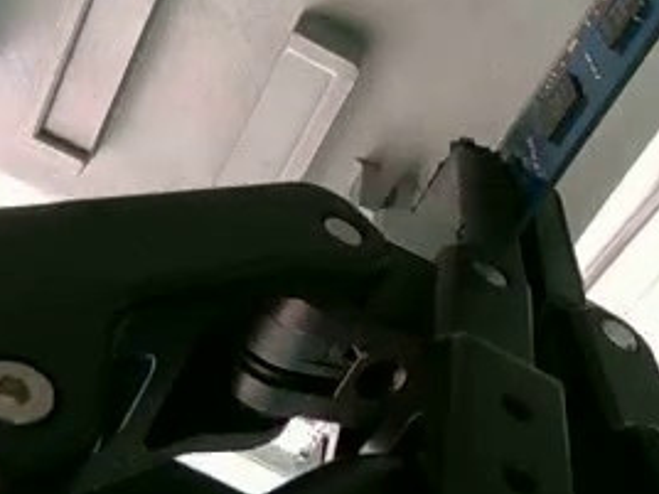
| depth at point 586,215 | 9.9 in |
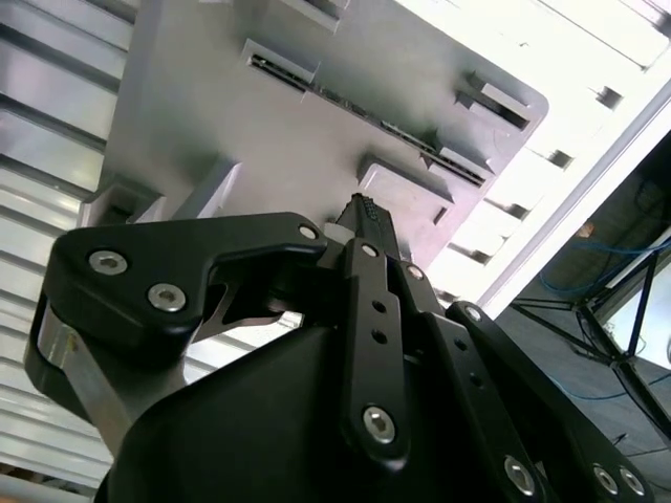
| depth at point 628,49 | 8.5 in |
